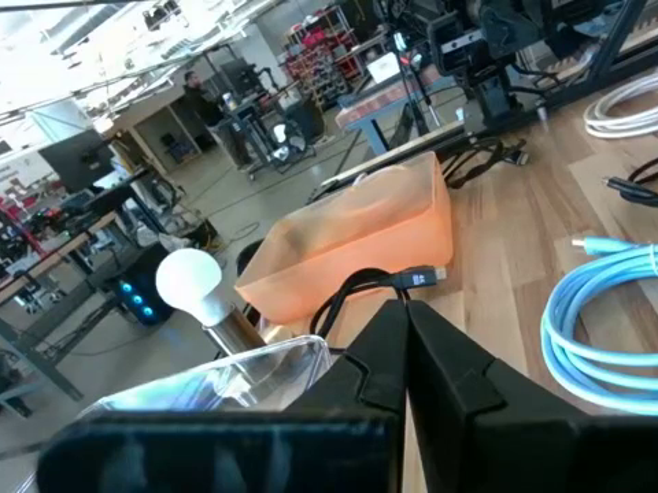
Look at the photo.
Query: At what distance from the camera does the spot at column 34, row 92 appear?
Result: 4.78 m
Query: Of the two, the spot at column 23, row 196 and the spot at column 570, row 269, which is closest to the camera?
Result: the spot at column 570, row 269
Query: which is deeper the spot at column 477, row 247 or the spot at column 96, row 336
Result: the spot at column 96, row 336
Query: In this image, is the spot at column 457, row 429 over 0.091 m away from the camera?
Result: no
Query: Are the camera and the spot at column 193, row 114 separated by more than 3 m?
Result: yes
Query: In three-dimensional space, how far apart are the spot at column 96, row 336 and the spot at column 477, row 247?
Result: 4.35 m
